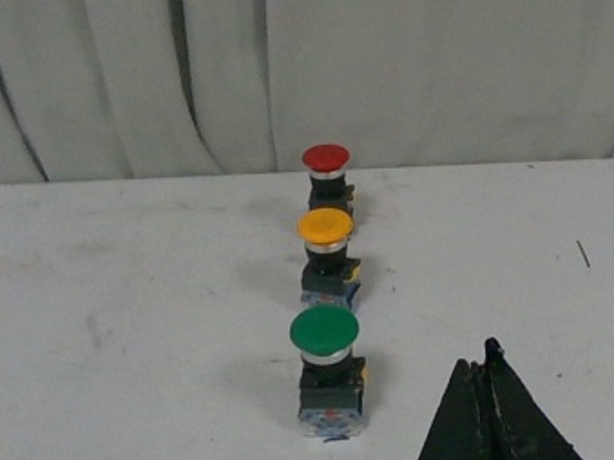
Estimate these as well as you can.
Comparing the yellow button at column 325, row 225 with the green button at column 325, row 330, the nearer to the camera is the green button.
The green button at column 325, row 330 is roughly 0.036 meters across.
